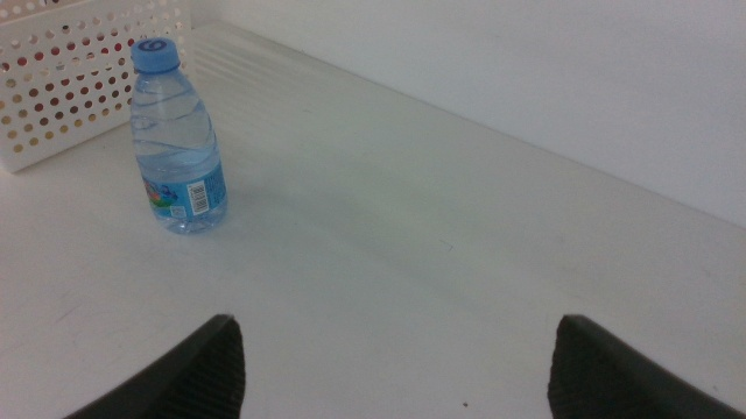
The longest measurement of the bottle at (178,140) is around 16.6 cm.
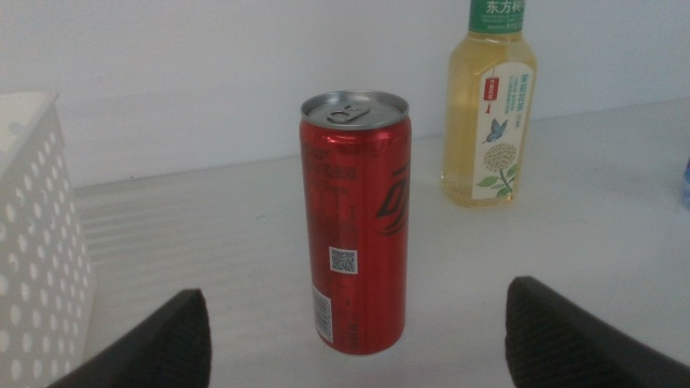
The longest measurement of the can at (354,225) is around 14.9 cm.
